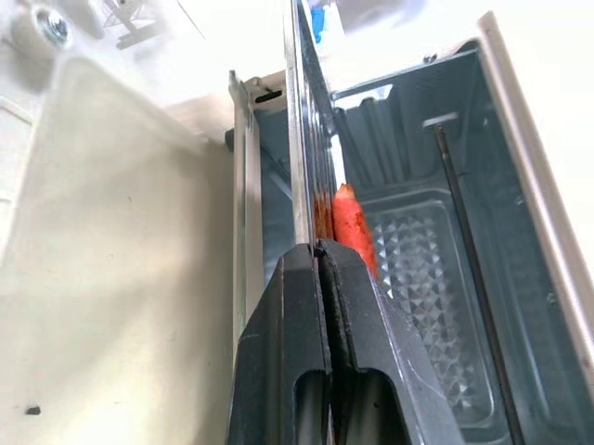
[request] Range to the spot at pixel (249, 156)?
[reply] 24.0 cm
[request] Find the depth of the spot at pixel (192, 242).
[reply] 23.7 cm
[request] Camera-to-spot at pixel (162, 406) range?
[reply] 17.8 cm
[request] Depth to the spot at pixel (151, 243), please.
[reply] 20.5 cm
